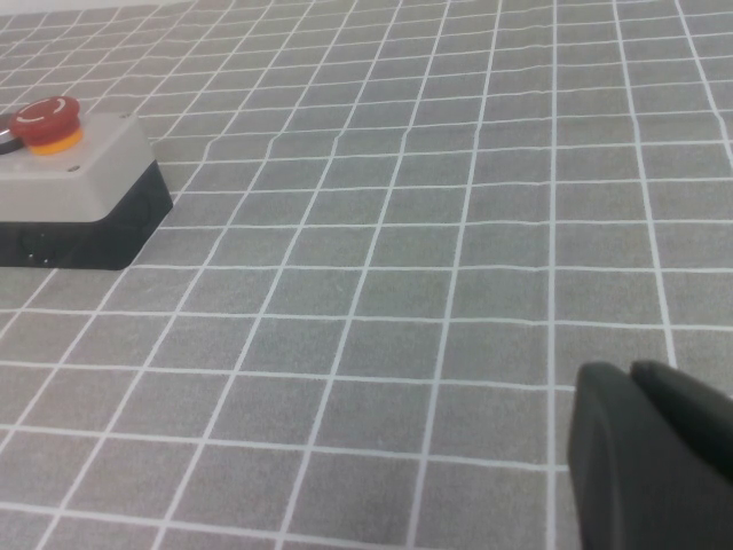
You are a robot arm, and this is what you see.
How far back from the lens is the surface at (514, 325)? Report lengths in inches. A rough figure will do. Measured from the camera, the surface at (514, 325) is 12 inches away.
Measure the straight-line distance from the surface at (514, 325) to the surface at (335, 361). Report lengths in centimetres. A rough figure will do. The vector from the surface at (514, 325) to the surface at (335, 361) has a length of 8 centimetres.
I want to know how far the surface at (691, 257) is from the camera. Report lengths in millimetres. The depth of the surface at (691, 257) is 317 millimetres.
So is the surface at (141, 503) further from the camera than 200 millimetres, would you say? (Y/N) Y.
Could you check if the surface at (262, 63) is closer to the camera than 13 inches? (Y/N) N.
